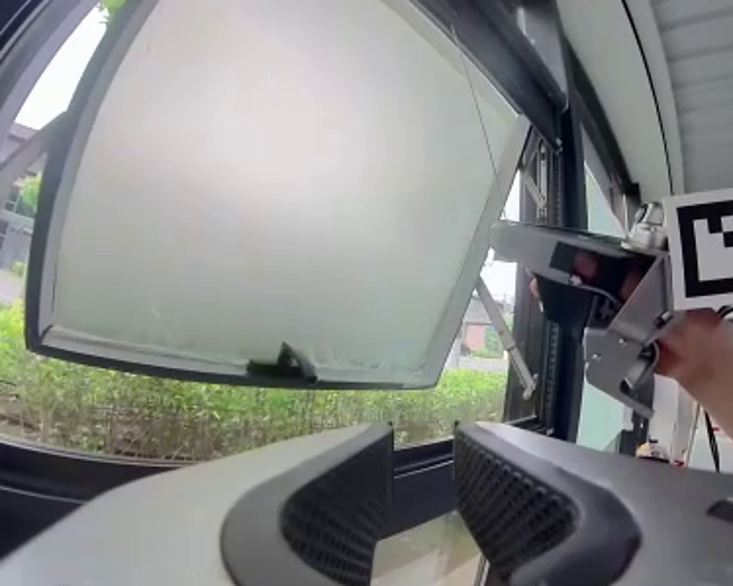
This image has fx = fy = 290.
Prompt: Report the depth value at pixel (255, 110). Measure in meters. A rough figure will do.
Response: approx. 0.41 meters

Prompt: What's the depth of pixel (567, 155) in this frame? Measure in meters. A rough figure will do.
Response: approx. 0.57 meters

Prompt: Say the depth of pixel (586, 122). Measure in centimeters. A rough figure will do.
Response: approx. 119 centimeters

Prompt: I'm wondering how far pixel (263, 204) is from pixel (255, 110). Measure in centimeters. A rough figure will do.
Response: approx. 15 centimeters

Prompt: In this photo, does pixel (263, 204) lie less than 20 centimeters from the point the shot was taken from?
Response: no

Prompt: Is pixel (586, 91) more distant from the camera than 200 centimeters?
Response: no

